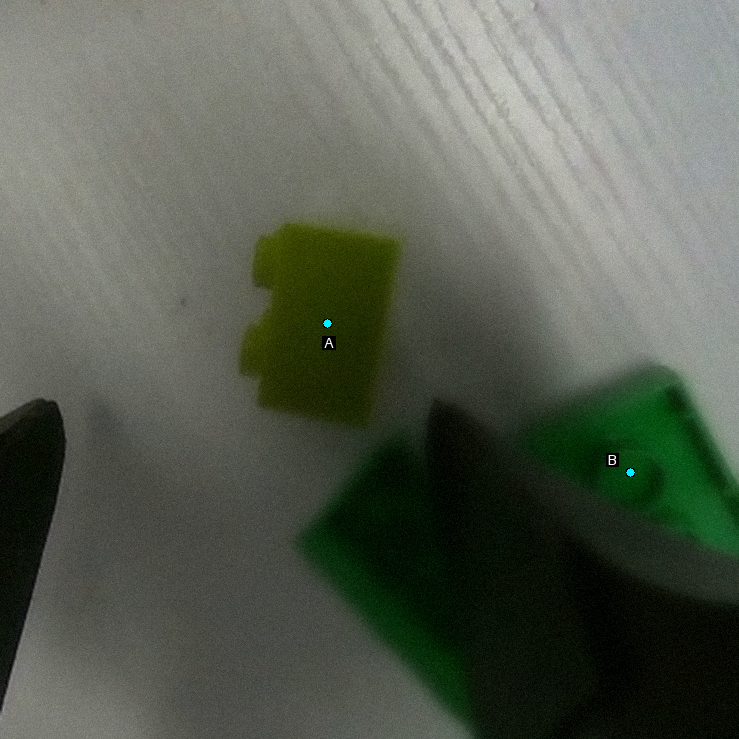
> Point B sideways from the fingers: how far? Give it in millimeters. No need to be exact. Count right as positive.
+73
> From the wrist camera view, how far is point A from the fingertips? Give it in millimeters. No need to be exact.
30
